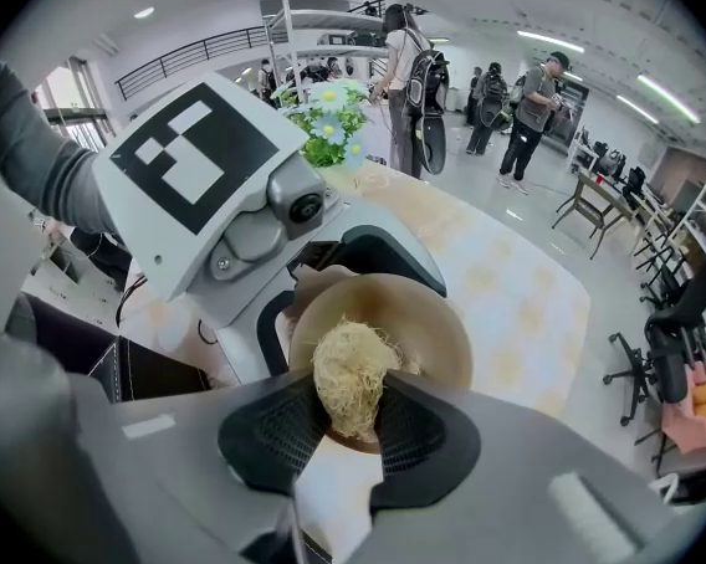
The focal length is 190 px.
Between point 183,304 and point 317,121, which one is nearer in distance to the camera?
point 317,121

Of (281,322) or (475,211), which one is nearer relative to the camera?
(281,322)

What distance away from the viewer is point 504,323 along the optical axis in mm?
165

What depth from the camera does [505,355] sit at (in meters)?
0.147

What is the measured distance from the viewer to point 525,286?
0.183m

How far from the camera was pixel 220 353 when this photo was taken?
0.526 ft

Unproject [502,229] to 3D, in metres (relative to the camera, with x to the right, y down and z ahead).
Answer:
(0.236, -0.082, 0.241)

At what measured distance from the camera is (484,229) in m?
0.243

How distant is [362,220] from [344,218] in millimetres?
13

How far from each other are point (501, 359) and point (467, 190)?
7.317ft

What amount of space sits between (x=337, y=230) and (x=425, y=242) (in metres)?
0.160

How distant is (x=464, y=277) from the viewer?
198 millimetres

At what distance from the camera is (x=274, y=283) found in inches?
3.75

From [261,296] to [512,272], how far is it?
0.897 ft

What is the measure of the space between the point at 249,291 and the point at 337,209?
73 millimetres

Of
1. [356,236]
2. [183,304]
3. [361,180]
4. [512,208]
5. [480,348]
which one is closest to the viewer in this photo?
[356,236]

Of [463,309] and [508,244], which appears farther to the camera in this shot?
[508,244]

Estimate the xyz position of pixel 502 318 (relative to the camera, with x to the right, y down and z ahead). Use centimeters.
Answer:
(16.1, 4.0, 16.8)

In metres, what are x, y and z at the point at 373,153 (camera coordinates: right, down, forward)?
(0.183, -1.161, 1.482)

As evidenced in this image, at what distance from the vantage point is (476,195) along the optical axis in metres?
1.687

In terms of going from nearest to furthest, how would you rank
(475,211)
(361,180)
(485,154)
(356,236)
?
(356,236) < (475,211) < (361,180) < (485,154)

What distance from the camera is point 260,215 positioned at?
3.26 inches

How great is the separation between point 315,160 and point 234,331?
7.99 inches
